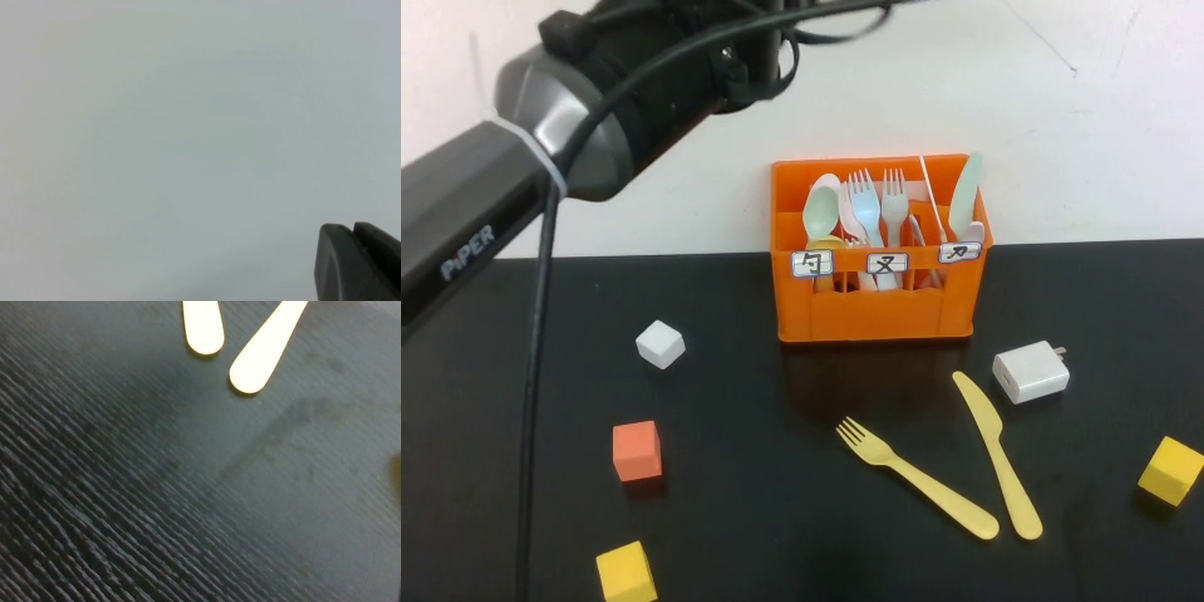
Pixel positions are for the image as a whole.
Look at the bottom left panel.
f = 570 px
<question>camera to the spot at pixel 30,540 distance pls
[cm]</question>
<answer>Around 29.4 centimetres.</answer>
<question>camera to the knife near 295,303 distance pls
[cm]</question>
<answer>Around 36.7 centimetres.</answer>
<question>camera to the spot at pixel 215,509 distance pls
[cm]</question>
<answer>Around 31.5 centimetres.</answer>
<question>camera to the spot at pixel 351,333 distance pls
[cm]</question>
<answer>Around 36.8 centimetres.</answer>
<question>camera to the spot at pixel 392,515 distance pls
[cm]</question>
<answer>Around 33.0 centimetres.</answer>
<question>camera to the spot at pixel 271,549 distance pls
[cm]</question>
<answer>Around 31.2 centimetres.</answer>
